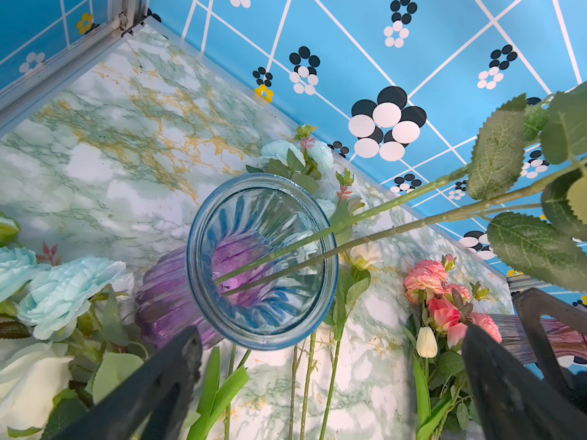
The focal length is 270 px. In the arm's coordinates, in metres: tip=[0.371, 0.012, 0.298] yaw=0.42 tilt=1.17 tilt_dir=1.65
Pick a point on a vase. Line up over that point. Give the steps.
Vase: at (259, 213)
Where the gripper would land: (250, 350)
Gap right in the image ≈ 0.003 m
Gap up in the image ≈ 0.084 m
Image right, in the arm's axes = (cos(yaw), sin(yaw)) = (cos(0.42), sin(0.42)) = (0.913, 0.408)
Image up, in the arm's axes = (-sin(yaw), cos(yaw)) = (-0.408, 0.913)
Move = gap right × image right + gap up × image up = 0.003 × (0.913, 0.408) + 0.084 × (-0.408, 0.913) = (-0.032, 0.078) m
New position = tip + move = (0.371, 0.012) + (-0.032, 0.078) = (0.339, 0.090) m
Distance to move = √((-0.032)² + 0.078²) = 0.084 m
Lined up before moving (within 0.02 m)? 0.084 ≥ 0.02, so no
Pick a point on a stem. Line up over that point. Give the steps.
Stem: at (331, 385)
Where the gripper would land: (250, 350)
Gap right in the image ≈ 0.223 m
Gap up in the image ≈ -0.023 m
Image right, in the arm's axes = (cos(yaw), sin(yaw)) = (cos(0.42), sin(0.42)) = (0.913, 0.408)
Image up, in the arm's axes = (-sin(yaw), cos(yaw)) = (-0.408, 0.913)
Move = gap right × image right + gap up × image up = 0.223 × (0.913, 0.408) + (-0.023) × (-0.408, 0.913) = (0.213, 0.070) m
New position = tip + move = (0.371, 0.012) + (0.213, 0.070) = (0.584, 0.082) m
Distance to move = √(0.213² + 0.070²) = 0.224 m
Lined up before moving (within 0.02 m)? 0.224 ≥ 0.02, so no
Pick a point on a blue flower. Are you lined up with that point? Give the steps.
Blue flower: at (61, 289)
Where the gripper would land: (250, 350)
Gap right in the image ≈ -0.099 m
Gap up in the image ≈ 0.044 m
Image right, in the arm's axes = (cos(yaw), sin(yaw)) = (cos(0.42), sin(0.42)) = (0.913, 0.408)
Image up, in the arm's axes = (-sin(yaw), cos(yaw)) = (-0.408, 0.913)
Move = gap right × image right + gap up × image up = -0.099 × (0.913, 0.408) + 0.044 × (-0.408, 0.913) = (-0.108, 0.000) m
New position = tip + move = (0.371, 0.012) + (-0.108, 0.000) = (0.263, 0.012) m
Distance to move = √((-0.108)² + 0.000²) = 0.108 m
Lined up (within 0.02 m)? 0.108 ≥ 0.02, so no
